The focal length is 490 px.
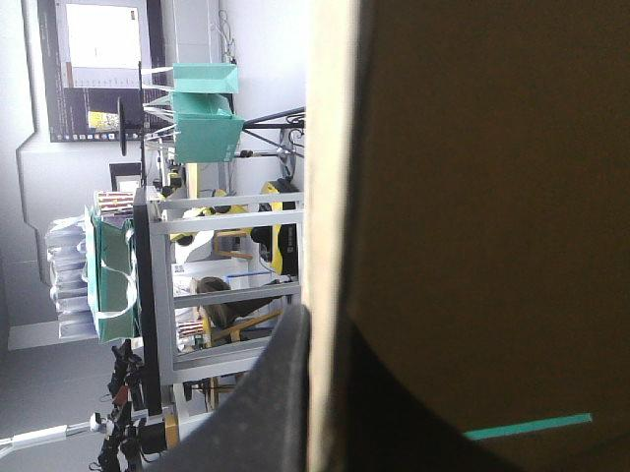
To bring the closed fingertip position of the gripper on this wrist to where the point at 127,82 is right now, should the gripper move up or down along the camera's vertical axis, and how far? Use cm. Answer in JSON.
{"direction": "up", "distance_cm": 138.1}

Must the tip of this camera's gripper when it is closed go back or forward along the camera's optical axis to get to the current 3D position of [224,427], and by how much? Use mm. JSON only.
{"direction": "back", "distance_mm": 51}

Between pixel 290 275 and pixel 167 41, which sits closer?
pixel 290 275

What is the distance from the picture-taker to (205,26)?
5261 mm

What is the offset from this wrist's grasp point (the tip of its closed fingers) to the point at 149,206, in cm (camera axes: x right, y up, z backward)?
(-60.0, 5.3, -168.4)

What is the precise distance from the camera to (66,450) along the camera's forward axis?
3320 millimetres

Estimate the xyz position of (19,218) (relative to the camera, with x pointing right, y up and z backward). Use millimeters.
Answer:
(-2890, -68, -4872)

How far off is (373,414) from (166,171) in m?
4.019

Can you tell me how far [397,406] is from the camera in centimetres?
7.4

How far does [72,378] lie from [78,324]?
2.464 m

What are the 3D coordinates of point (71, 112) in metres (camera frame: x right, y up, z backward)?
(-2.412, 1.003, -4.944)

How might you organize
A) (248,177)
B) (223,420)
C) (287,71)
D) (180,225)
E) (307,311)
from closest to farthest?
(223,420) < (307,311) < (180,225) < (287,71) < (248,177)

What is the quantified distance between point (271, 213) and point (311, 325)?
1896mm

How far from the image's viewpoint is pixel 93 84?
4989 millimetres

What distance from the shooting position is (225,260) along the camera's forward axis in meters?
5.767

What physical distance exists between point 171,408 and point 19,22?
4381 mm

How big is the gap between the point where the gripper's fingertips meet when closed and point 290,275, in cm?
374.6

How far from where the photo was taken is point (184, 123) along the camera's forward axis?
267.5 centimetres

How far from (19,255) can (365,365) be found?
5.640 m

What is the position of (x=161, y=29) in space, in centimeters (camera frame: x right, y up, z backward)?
(-156.4, 192.3, -514.4)

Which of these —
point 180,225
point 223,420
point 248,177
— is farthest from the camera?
point 248,177

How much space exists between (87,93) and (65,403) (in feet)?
9.656

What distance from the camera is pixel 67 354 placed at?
4565 millimetres

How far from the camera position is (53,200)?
495.4cm

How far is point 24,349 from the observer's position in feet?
15.111

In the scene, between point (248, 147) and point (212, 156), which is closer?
point (212, 156)

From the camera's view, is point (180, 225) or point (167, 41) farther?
point (167, 41)
